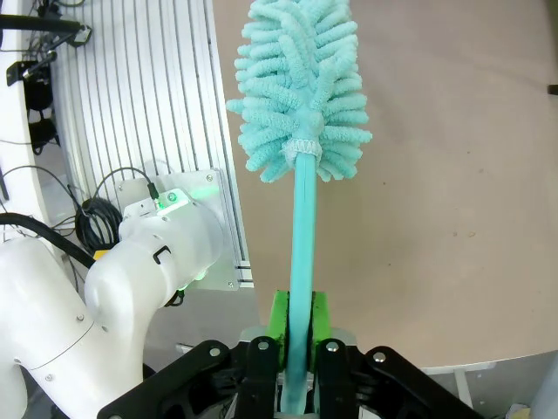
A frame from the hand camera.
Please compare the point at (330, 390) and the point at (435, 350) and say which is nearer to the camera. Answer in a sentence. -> The point at (330, 390) is closer.
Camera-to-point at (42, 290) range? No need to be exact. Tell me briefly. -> 0.26 meters or so.
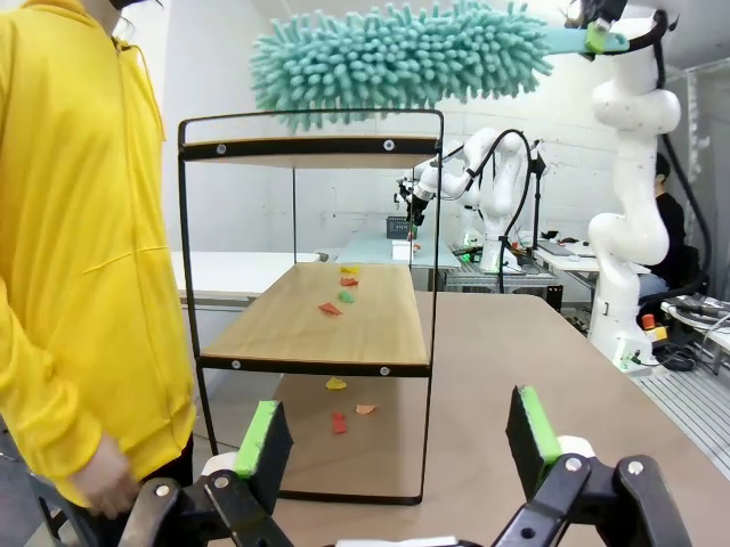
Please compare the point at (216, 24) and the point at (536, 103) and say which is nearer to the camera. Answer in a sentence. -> The point at (216, 24) is closer.
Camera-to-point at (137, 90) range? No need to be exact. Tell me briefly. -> 0.42 meters or so.
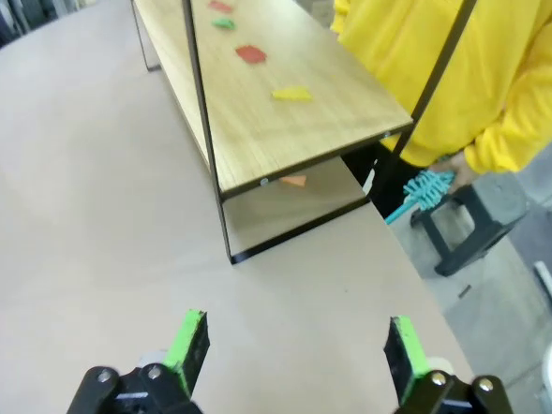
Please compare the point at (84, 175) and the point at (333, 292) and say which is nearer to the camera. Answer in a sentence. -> The point at (333, 292) is closer.
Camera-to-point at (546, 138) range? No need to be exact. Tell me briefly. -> 0.39 meters or so.
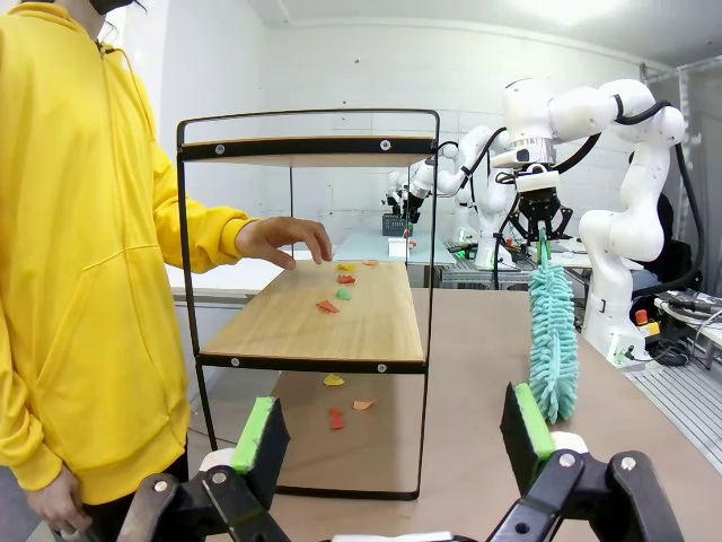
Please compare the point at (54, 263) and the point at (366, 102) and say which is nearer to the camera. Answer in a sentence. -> The point at (54, 263) is closer.
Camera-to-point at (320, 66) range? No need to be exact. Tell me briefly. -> 3.21 meters or so.
